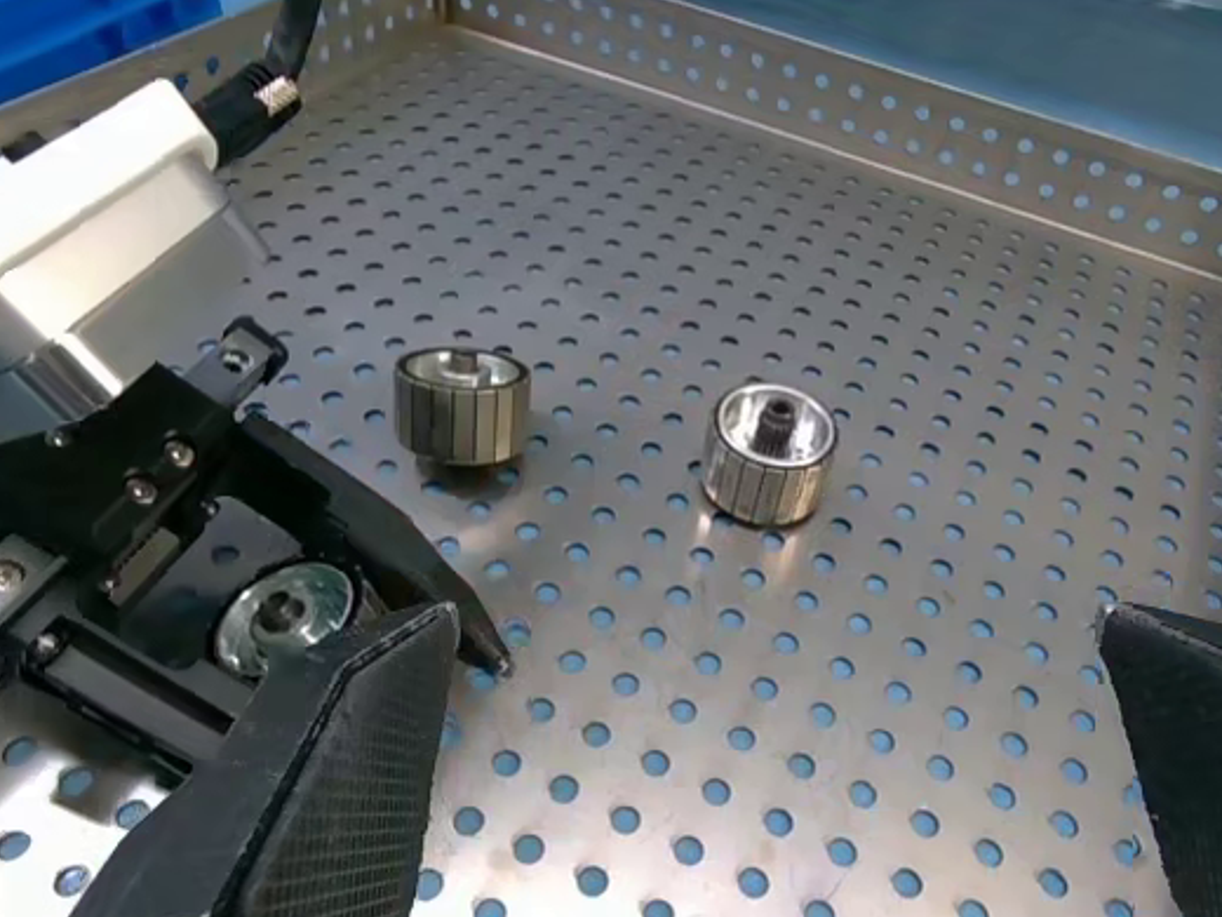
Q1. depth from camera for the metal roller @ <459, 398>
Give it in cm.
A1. Approximately 23.9 centimetres.

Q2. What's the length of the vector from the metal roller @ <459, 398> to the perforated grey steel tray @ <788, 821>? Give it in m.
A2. Straight line: 0.132 metres.

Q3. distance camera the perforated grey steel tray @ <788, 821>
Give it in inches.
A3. Depth: 8.0 inches.

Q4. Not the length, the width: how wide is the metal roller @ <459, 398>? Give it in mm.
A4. Approximately 35 millimetres.

